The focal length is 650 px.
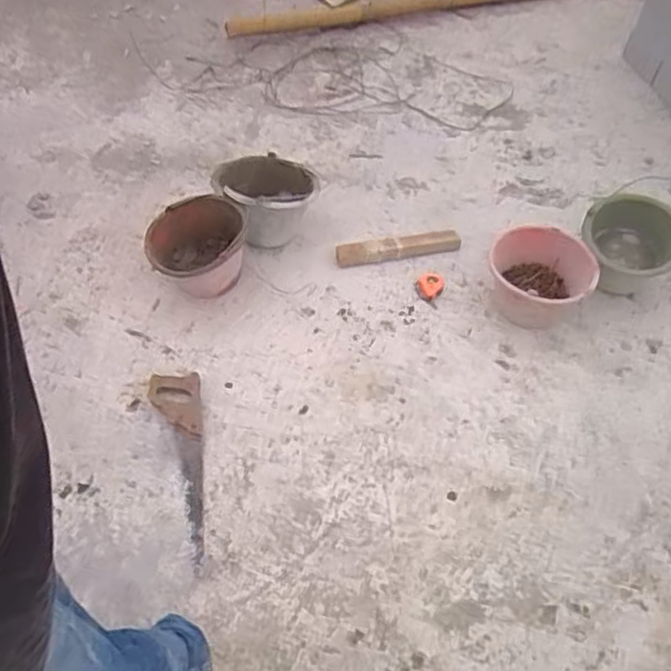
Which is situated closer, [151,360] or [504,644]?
[504,644]

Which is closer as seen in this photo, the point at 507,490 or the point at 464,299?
the point at 507,490

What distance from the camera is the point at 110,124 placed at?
1866 mm

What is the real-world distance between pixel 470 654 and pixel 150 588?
0.60 m

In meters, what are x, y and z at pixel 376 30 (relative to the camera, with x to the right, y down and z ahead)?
(0.132, -0.978, 2.089)

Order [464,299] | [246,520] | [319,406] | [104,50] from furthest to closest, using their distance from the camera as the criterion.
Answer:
[104,50]
[464,299]
[319,406]
[246,520]

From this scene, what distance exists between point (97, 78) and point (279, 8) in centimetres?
61.3

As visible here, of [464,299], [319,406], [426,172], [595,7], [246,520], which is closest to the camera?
[246,520]

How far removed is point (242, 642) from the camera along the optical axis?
1.17m

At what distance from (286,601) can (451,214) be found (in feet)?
3.56

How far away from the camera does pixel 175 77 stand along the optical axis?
6.489 ft

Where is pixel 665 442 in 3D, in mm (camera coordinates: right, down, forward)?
(711, 231, 1403)

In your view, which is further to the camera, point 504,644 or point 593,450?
point 593,450

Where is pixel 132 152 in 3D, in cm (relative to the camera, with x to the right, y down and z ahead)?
(-56.8, -51.3, 182.4)

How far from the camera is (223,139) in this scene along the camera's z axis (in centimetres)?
186.3

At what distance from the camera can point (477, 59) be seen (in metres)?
2.09

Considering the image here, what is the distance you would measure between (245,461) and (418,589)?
0.43 metres

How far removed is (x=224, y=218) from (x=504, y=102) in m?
1.02

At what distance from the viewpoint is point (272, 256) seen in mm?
1652

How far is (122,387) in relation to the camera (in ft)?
4.71

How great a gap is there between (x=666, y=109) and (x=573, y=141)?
1.083 ft

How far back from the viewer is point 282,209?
5.088 ft

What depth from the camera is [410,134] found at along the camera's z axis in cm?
193.2
